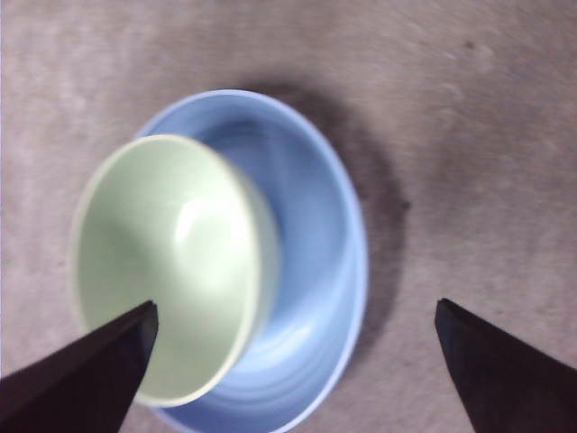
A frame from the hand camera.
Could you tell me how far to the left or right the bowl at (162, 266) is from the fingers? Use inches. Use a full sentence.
For the fingers to line up with the bowl, the hand should shift 3.6 inches to the left.
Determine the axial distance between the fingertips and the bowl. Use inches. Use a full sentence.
Only counting the approach direction, the bowl is forward of the fingertip plane by 5.5 inches.
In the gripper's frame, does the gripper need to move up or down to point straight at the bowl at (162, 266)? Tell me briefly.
It's down in the gripper's frame.
